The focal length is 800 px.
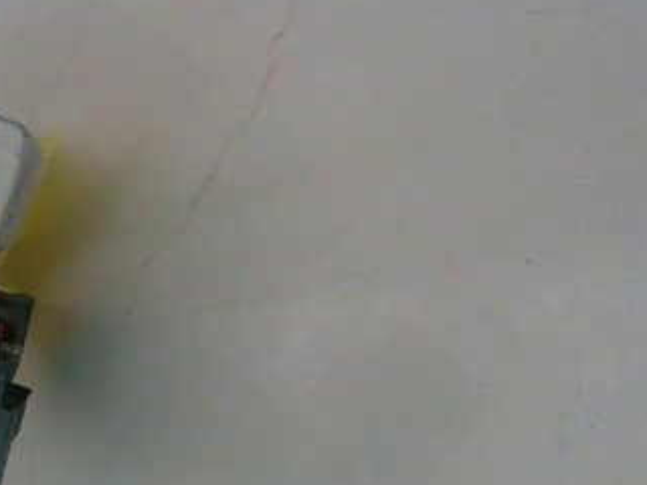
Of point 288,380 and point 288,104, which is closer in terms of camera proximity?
point 288,380

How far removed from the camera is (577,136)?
0.236 meters

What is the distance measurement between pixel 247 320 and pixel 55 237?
0.118 m

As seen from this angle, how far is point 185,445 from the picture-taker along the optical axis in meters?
0.285

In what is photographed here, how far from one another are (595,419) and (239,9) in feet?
0.667

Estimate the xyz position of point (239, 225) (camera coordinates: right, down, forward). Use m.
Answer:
(-0.031, -0.006, 0.294)

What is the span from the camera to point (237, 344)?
0.927 feet

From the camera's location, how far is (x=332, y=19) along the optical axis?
0.962 feet

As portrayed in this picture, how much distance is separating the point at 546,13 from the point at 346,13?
0.072 meters

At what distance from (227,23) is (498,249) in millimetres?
150

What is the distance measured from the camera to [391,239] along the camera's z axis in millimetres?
260

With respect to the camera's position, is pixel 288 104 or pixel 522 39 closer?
pixel 522 39

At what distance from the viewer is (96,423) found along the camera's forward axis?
31.1 centimetres

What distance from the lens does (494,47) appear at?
25.6cm

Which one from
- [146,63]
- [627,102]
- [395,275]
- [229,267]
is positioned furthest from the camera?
[146,63]

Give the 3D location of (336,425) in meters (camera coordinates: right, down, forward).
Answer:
(0.004, 0.059, 0.254)

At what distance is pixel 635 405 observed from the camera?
0.210 meters

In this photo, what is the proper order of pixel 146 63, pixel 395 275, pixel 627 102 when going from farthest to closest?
pixel 146 63
pixel 395 275
pixel 627 102

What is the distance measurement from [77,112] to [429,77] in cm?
17.3

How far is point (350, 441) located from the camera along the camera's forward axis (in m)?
0.250

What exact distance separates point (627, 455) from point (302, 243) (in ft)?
0.407

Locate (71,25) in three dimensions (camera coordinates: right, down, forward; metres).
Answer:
(-0.119, -0.102, 0.376)
